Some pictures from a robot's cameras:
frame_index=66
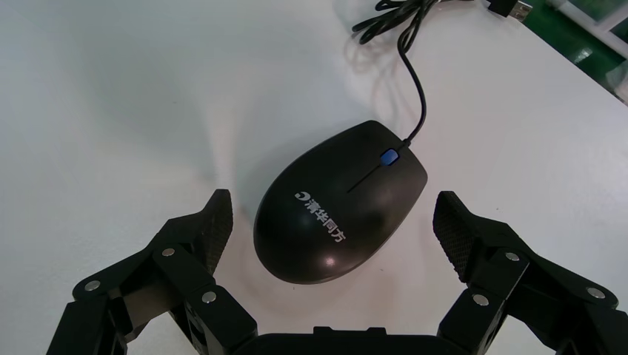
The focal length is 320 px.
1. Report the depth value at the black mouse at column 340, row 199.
about 168 millimeters
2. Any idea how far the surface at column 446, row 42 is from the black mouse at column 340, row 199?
about 226 millimeters
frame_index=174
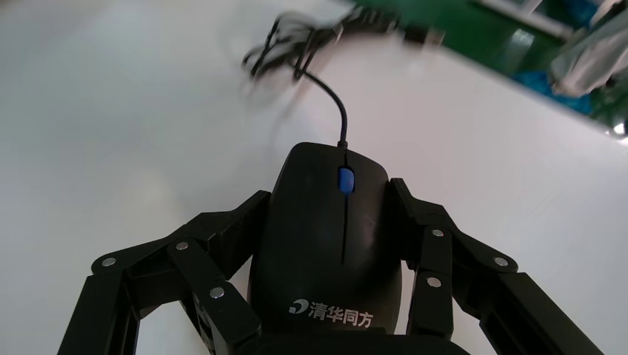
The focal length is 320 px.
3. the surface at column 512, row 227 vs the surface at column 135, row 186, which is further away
the surface at column 512, row 227
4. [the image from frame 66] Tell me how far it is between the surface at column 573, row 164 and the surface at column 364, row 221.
about 233 millimeters
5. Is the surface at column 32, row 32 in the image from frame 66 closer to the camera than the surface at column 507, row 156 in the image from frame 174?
yes
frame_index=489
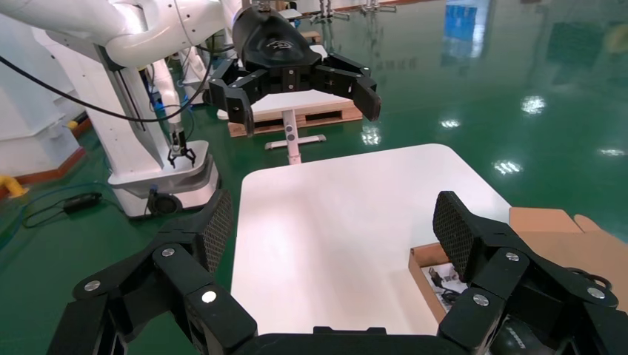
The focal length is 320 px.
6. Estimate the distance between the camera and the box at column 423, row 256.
about 559 millimeters
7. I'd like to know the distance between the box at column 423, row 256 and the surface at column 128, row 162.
about 1641 millimeters
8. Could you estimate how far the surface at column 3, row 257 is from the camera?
about 1766 millimeters
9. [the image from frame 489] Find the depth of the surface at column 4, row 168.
about 2363 millimeters
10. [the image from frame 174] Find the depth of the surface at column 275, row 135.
about 257 millimeters
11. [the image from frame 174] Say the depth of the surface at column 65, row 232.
about 193 millimeters
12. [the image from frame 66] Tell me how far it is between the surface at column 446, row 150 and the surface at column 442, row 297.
about 111 millimeters
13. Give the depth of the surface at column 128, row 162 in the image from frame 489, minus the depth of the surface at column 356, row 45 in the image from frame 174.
1354 millimeters
